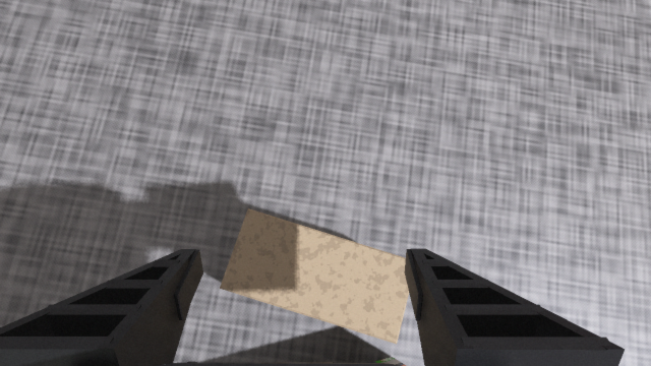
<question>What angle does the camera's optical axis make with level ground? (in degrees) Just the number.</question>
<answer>75</answer>
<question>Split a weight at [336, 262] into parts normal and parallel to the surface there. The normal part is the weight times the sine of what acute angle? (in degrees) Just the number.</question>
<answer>90</answer>
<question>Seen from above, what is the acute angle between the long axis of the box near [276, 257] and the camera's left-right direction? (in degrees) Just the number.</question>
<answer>17</answer>
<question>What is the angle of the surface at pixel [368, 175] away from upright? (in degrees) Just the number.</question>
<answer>90</answer>
